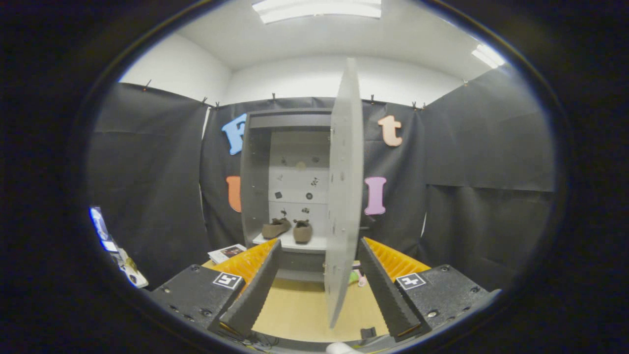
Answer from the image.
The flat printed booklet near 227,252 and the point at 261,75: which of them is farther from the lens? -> The point at 261,75.
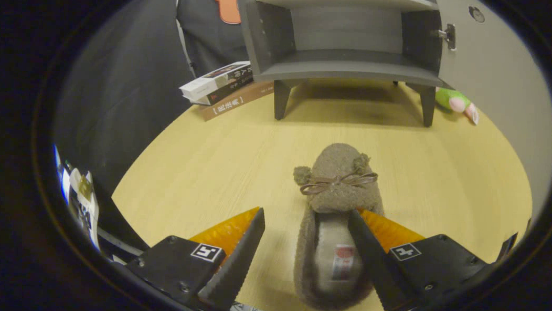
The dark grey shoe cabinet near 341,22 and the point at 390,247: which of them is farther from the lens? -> The dark grey shoe cabinet near 341,22.
